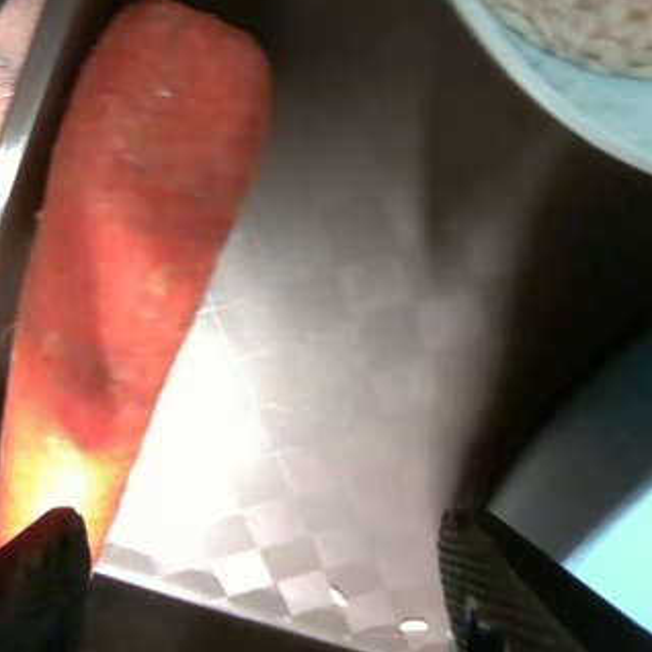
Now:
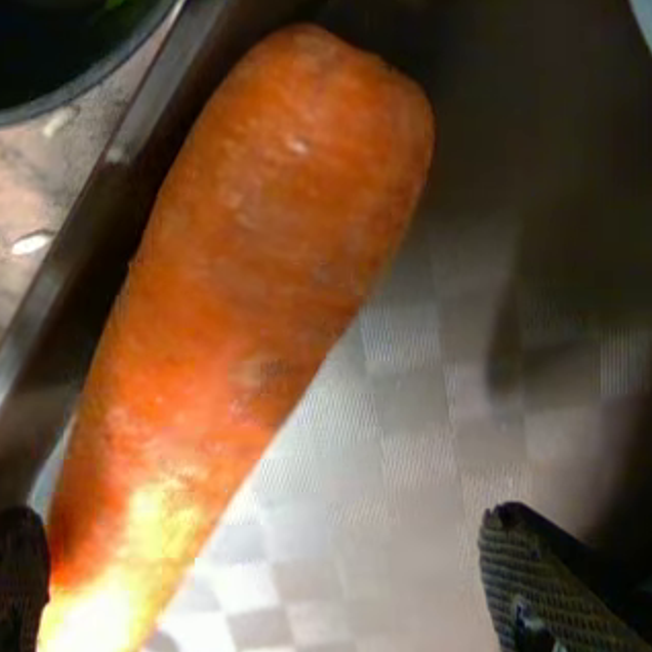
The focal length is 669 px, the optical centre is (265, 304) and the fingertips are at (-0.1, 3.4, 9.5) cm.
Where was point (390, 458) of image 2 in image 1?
[306, 358]
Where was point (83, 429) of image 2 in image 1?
[24, 355]
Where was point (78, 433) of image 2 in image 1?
[21, 359]
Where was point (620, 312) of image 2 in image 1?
[474, 204]
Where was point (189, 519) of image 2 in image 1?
[126, 419]
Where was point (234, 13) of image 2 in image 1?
out of view
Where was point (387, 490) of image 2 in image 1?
[309, 388]
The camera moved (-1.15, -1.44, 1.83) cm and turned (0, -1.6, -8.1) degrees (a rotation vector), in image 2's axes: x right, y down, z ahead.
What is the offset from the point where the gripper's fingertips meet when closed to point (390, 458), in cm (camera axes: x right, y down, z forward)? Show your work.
Same point in image 1: (306, 358)
Lens distortion: small
Without the rotation = (306, 358) rotated by (0, 1.6, 8.1) degrees = (317, 365)
Parallax in y = 365 - 458 = -93 px
Pixels from centre = 365 - 304 = 61 px
Depth = (focal length * move down - pixels from centre * move ahead) / parallax = (669 * (-1.44) - 61 * 1.83) / (-93) = (-963.36 - 111.63) / (-93) = -1074.99 / (-93) = 11.6 cm
Right of the camera = (x - centre x) * depth / focal length = (390 - 265) * 11.6 / 669 = 2.2 cm
Down from the camera = (y - centre y) * depth / focal length = (458 - 304) * 11.6 / 669 = 2.7 cm
From the fingertips = (right, down, depth) - fingertips = (2.2, 2.7, 11.6) - (-0.1, 3.4, 9.5) = (2.3, -0.7, 2.1) cm
Between the fingers? no
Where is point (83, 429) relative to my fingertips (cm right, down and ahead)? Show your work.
Same point in image 1: (24, 355)
Lens distortion: small
Without the rotation = (24, 355) rotated by (0, 1.6, 8.1) degrees = (40, 322)
Parallax in y = 322 - 429 = -107 px
Pixels from centre = 322 - 304 = 18 px
Depth = (focal length * move down - pixels from centre * move ahead) / parallax = (669 * (-1.44) - 18 * 1.83) / (-107) = (-963.36 - 32.94) / (-107) = -996.3 / (-107) = 9.3 cm
Right of the camera = (x - centre x) * depth / focal length = (83 - 265) * 9.3 / 669 = -2.5 cm
Down from the camera = (y - centre y) * depth / focal length = (429 - 304) * 9.3 / 669 = 1.7 cm
From the fingertips = (right, down, depth) - fingertips = (-2.5, 1.7, 9.3) - (-0.1, 3.4, 9.5) = (-2.4, -1.7, -0.2) cm
Between the fingers? maybe
